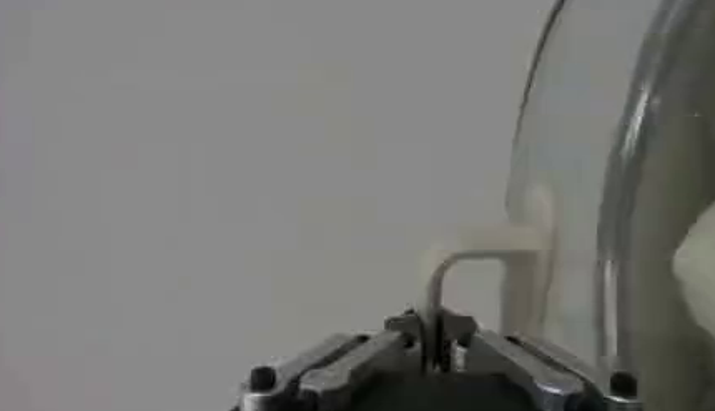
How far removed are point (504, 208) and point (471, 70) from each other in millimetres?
134

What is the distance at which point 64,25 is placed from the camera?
1.638ft

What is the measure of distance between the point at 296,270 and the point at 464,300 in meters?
0.167

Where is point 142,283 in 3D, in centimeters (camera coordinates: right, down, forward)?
(-20.8, 7.6, 55.5)

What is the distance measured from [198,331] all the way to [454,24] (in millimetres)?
386

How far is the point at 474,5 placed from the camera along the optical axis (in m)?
0.470

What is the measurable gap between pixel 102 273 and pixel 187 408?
163 mm

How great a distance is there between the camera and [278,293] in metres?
0.551

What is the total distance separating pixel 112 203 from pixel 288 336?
0.212 m

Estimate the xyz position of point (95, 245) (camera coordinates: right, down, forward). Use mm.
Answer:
(-250, 38, 549)

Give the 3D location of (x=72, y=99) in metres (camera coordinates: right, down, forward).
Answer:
(-0.258, -0.097, 0.515)

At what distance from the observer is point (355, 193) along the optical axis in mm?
523

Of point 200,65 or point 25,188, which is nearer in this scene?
point 200,65

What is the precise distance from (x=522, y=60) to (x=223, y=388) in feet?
1.427

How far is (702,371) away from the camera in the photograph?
0.921 feet

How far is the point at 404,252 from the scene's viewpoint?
534mm

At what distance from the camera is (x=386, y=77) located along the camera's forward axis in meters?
0.492

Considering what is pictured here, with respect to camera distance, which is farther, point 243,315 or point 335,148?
point 243,315

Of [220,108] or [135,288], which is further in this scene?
[135,288]

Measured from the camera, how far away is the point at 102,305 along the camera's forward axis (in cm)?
56.3

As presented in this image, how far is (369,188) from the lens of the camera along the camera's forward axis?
52.1 cm
